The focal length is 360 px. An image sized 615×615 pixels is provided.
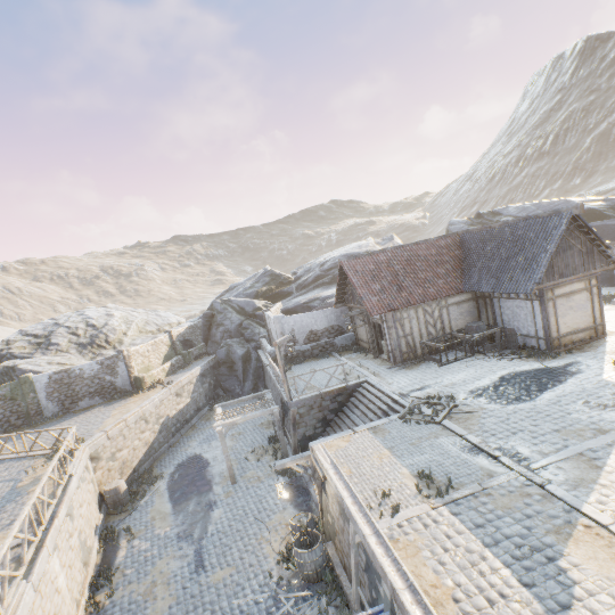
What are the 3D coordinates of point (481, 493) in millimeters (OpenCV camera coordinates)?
(4158, 4492, 8875)

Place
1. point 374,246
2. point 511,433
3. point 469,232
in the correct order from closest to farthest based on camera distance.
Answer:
point 511,433 < point 469,232 < point 374,246

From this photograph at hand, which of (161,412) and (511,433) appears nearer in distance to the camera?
(511,433)

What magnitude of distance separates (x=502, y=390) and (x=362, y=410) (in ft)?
18.7

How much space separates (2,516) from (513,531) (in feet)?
52.6

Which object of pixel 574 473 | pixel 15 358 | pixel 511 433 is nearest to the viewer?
pixel 574 473

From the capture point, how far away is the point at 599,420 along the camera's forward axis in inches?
426

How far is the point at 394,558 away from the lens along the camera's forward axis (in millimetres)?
7463

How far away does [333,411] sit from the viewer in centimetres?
1803

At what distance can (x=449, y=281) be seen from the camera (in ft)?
66.1

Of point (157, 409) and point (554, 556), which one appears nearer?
point (554, 556)

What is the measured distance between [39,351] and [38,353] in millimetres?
338

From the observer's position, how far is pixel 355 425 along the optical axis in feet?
53.5

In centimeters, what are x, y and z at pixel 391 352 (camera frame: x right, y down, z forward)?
(441, 242, 1952)

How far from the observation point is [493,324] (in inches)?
763

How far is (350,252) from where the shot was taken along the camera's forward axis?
39.7 m

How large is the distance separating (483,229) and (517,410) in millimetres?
11659

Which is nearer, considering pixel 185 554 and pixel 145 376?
pixel 185 554

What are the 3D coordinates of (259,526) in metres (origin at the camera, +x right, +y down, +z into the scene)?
(-1.92, 8.60, 14.11)

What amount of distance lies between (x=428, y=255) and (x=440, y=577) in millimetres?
17242

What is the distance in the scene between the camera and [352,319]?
2430 cm

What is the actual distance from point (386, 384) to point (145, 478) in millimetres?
13825

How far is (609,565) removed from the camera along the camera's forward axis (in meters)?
6.53
